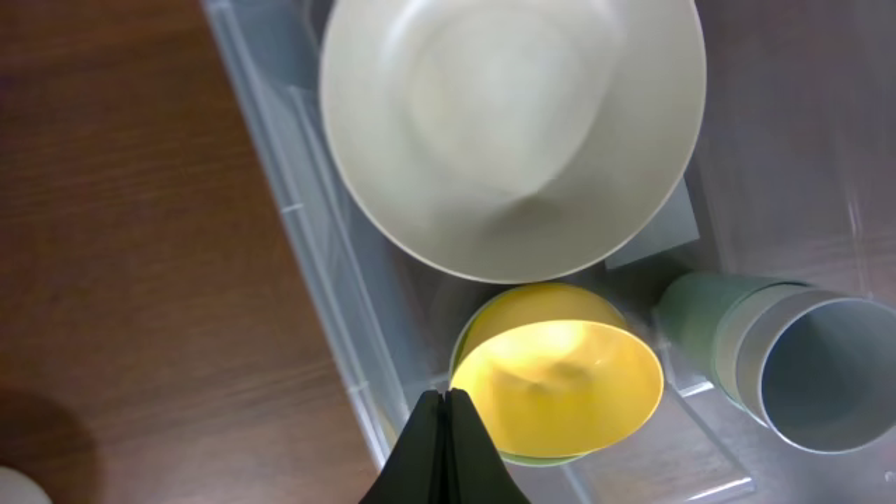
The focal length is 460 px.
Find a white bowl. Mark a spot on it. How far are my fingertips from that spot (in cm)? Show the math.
Where the fingertips would meet: pixel (445, 414), depth ≈ 9.5 cm
White bowl: pixel (511, 107), depth ≈ 28.5 cm
Forward = object depth - fingertip depth = 28.5 - 9.5 = 19.0 cm
Right of the fingertips ≈ 4.0 cm
Down from the fingertips ≈ -12.5 cm
Distance = sqrt(forward^2 + right^2 + down^2) = sqrt(19.0^2 + 4.0^2 + (-12.5)^2) = 23.1 cm
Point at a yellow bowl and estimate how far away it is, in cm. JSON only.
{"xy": [562, 378], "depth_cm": 31.8}
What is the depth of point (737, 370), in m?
0.23
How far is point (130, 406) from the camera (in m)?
0.33
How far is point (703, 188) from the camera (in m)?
0.32
